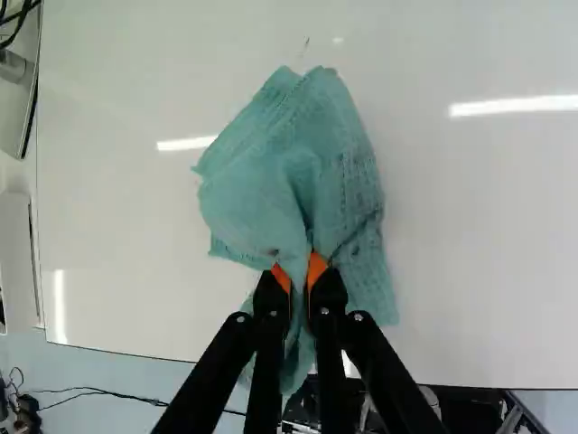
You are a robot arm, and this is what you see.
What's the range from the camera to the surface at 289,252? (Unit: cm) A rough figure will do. 14cm
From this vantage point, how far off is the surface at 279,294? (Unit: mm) 125mm
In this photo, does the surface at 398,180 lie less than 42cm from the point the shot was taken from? yep
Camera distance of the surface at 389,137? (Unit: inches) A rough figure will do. 8in
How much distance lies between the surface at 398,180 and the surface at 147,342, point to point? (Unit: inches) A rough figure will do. 13in
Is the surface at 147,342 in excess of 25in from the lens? nope
